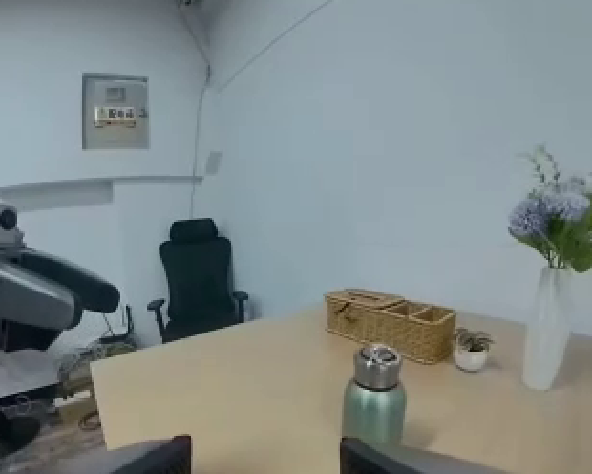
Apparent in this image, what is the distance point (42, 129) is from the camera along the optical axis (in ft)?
5.019

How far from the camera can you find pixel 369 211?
1.257m

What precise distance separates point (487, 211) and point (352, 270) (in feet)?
2.055

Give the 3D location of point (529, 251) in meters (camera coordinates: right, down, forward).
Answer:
(0.722, 0.012, 0.785)

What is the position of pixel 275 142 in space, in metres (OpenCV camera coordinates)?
(-0.110, -0.555, 1.706)

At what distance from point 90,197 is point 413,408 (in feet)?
7.251

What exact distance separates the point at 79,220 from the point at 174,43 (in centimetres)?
160.6

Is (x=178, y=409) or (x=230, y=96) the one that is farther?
(x=230, y=96)

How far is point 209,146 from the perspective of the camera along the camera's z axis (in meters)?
2.272

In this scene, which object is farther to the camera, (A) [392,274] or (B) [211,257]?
(B) [211,257]

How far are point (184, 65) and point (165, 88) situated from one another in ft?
0.899

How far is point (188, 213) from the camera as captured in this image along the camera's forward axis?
7.322ft

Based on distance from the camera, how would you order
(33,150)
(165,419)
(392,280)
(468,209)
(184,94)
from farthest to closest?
(184,94), (33,150), (392,280), (468,209), (165,419)

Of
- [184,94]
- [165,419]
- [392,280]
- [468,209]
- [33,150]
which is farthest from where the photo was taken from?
[184,94]

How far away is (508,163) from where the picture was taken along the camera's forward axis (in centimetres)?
83.7

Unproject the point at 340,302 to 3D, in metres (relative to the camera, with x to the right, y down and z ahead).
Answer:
(0.115, 0.162, 0.712)

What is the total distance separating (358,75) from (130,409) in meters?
1.444

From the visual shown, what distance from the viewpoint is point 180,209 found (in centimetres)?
219.2

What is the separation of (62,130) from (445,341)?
2.374 m

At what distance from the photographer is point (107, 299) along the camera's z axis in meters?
0.207

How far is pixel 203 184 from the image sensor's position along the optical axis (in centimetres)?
229.8

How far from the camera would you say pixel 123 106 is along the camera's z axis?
1.891 meters
